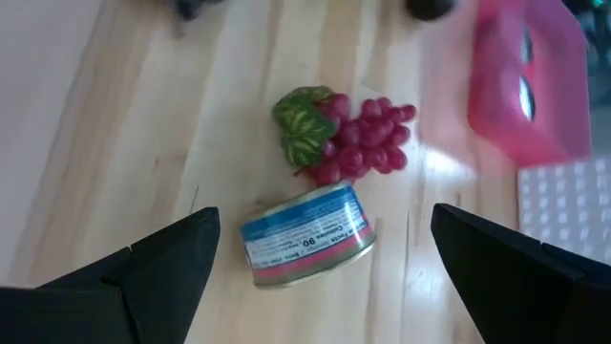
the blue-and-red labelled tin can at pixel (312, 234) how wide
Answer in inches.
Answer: 1.6 inches
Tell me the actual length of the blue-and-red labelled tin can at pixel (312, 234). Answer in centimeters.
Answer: 7.1 centimeters
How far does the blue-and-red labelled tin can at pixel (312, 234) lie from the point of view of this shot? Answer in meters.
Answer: 0.164 meters
